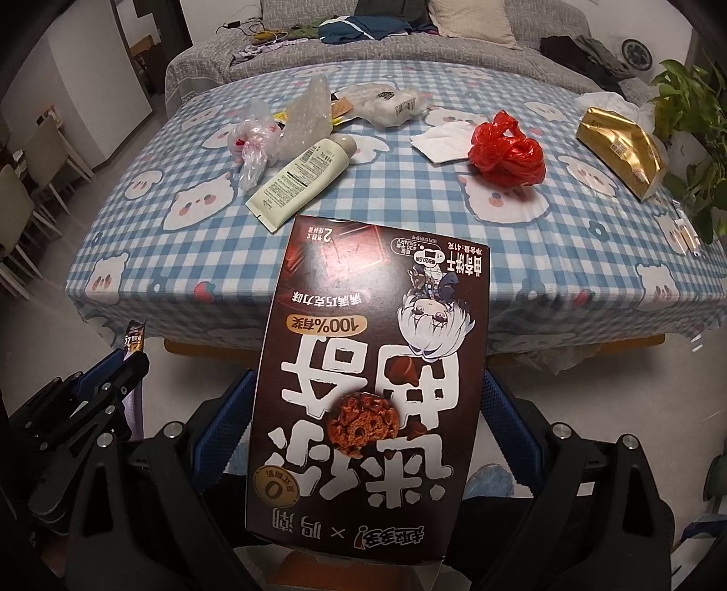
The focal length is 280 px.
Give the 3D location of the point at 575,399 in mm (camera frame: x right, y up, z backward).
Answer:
(547, -276, -561)

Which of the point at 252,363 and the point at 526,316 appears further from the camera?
the point at 252,363

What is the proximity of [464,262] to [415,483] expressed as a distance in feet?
0.31

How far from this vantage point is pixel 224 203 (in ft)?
0.86

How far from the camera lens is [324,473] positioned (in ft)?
0.30

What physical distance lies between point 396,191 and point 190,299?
0.22m

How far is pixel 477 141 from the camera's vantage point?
0.23m

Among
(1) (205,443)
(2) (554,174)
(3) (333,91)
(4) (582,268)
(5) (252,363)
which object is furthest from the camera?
(5) (252,363)

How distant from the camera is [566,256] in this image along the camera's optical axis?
0.21 meters

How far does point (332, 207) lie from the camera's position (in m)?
0.25

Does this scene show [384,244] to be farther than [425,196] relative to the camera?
No

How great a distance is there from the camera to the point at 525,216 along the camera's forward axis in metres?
0.24

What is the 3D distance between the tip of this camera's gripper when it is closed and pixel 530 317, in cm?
17.7

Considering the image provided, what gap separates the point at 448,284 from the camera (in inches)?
4.45

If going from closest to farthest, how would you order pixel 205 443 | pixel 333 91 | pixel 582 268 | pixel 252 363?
1. pixel 205 443
2. pixel 582 268
3. pixel 333 91
4. pixel 252 363

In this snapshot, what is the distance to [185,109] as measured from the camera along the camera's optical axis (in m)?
0.46

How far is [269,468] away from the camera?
91mm

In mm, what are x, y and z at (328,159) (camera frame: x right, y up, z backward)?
(-40, 129, -242)

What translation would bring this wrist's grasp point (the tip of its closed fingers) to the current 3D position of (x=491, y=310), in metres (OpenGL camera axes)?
(0.099, 0.025, -0.089)

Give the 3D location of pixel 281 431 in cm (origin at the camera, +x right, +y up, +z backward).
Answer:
(-3.5, -5.2, -9.6)

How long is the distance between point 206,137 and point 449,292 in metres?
0.47

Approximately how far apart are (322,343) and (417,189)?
0.663 feet

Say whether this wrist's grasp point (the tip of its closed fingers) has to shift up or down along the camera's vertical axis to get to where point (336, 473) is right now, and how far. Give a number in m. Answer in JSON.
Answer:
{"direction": "down", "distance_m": 0.031}

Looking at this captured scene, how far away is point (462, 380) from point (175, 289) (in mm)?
251

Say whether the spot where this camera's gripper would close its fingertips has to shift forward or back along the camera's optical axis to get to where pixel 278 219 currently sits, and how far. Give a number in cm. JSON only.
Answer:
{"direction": "forward", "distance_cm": 10.8}

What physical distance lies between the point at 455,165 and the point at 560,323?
20.1cm
